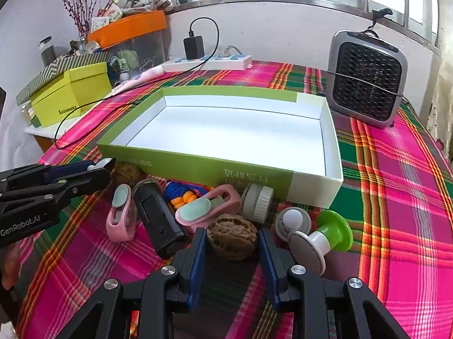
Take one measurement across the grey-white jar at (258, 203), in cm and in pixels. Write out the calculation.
True size ≈ 2.0 cm
Edges: (242, 199), (270, 206)
Size in pixels = √((270 − 242)² + (206 − 199)²) = 29 px
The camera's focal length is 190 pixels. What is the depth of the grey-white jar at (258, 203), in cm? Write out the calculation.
Depth = focal length × true size / size in pixels = 190 × 2.0 / 29 = 13.1 cm
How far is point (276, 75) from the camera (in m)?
0.367
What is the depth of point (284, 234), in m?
0.121
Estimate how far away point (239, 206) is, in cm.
13.4
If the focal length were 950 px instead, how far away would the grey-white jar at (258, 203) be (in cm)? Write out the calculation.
Depth = focal length × true size / size in pixels = 950 × 2.0 / 29 = 65.5 cm
